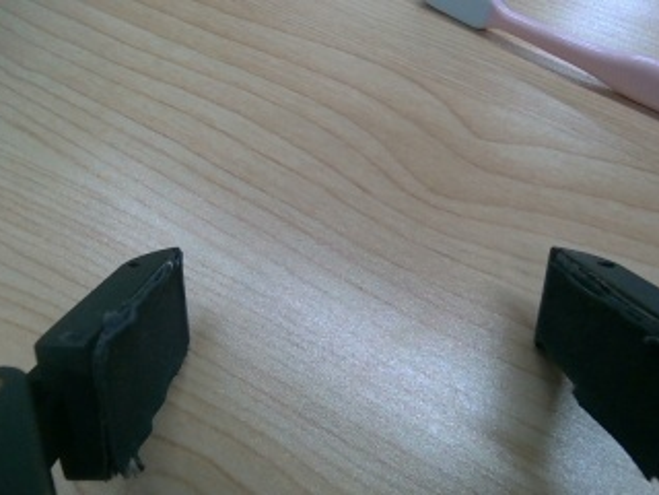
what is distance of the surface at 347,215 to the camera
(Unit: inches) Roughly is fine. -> 5 in
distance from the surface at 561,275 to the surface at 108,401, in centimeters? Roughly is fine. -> 8 cm
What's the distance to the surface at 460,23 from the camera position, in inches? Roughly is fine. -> 6 in
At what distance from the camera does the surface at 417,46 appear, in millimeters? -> 152 mm
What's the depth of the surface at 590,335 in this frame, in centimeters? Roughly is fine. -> 7 cm
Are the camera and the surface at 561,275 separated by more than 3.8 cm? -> Yes
